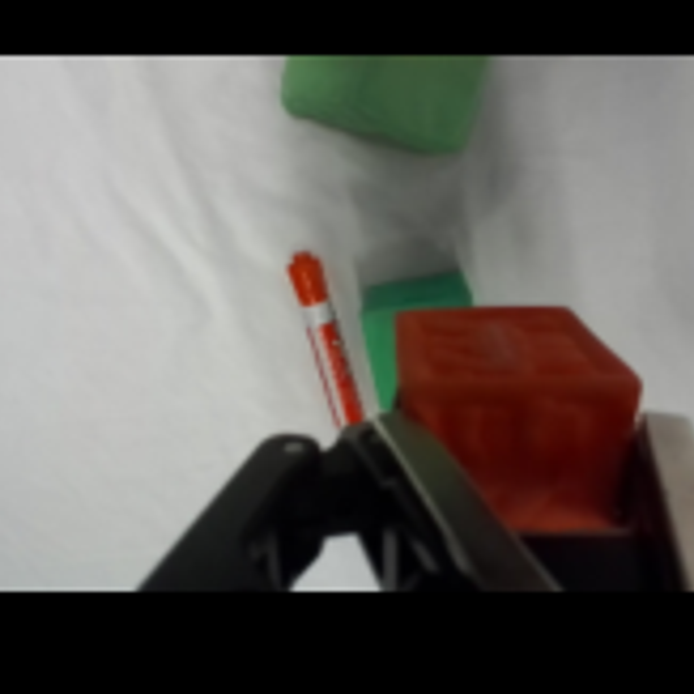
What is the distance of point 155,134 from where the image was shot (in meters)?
0.282

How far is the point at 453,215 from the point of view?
0.278 meters

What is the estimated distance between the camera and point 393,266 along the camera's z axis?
29.2 centimetres

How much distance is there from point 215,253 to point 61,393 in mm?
141

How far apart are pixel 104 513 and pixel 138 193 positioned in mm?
222

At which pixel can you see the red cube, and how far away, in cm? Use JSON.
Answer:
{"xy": [517, 410], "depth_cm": 10.8}

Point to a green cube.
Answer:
(419,300)

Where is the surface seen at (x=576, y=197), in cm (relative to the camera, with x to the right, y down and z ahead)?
(12.4, -8.1, 26.8)

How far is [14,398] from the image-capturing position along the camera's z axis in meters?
0.348

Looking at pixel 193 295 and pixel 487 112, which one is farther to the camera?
pixel 193 295

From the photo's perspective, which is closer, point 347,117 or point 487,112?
point 347,117

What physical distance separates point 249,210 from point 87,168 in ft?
0.299

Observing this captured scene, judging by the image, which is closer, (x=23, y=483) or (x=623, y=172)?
(x=623, y=172)

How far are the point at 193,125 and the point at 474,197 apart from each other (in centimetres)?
15.6

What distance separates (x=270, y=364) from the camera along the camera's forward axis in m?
0.321

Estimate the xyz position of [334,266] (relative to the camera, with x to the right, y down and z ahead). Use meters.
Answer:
(-0.007, -0.047, 0.296)

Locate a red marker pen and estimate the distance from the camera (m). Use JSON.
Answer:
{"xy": [321, 342], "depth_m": 0.298}

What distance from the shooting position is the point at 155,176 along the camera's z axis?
29.0cm

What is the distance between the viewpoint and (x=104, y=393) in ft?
1.117

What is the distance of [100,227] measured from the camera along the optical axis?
0.303 meters
